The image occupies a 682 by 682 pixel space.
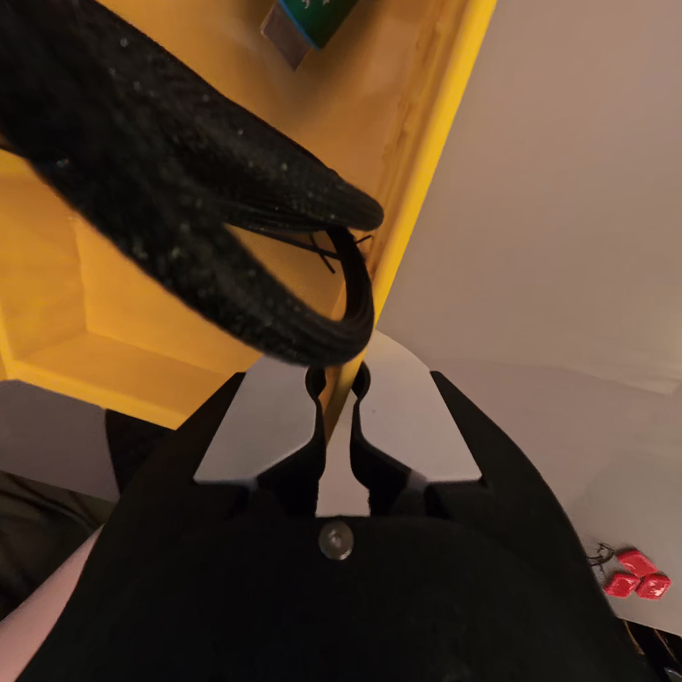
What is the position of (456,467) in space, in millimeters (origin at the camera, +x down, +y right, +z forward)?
(29, 27, 66)

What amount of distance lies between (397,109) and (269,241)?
3.72 inches

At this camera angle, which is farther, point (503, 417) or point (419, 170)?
point (503, 417)

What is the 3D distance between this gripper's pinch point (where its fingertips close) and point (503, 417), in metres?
0.156

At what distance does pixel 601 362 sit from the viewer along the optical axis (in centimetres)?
18.9

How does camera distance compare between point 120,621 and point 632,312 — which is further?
point 632,312

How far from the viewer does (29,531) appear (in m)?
0.344

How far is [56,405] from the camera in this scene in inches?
10.56

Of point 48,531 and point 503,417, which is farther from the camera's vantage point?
point 48,531

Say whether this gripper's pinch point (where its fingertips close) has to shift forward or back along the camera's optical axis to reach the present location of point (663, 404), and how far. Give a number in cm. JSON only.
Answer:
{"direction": "forward", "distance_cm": 5.0}

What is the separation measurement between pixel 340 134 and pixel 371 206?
9.4cm

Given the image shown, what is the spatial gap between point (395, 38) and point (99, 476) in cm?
43.6

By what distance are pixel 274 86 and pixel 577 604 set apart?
8.20 inches

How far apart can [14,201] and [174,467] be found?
0.625 ft

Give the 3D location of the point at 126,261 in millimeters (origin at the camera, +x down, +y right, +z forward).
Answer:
(-53, -145, 193)

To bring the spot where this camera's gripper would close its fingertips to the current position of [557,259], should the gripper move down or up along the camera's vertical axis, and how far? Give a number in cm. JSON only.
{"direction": "up", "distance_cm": 4.1}

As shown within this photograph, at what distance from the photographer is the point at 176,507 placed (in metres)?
0.059

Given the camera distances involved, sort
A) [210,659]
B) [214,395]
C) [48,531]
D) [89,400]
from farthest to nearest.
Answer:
[48,531], [89,400], [214,395], [210,659]

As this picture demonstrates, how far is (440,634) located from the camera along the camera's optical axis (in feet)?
0.133

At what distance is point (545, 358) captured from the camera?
0.632 feet

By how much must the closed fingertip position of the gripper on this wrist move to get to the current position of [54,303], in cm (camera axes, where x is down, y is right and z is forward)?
(-1.8, -18.5, 4.1)

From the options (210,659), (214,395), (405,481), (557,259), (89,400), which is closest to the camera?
(210,659)

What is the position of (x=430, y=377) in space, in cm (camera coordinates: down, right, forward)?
(1.2, 2.9, 9.4)

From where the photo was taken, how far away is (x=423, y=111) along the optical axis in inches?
3.49

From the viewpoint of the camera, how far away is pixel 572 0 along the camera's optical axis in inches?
4.91

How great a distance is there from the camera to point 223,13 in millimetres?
134

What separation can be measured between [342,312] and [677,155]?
185 mm
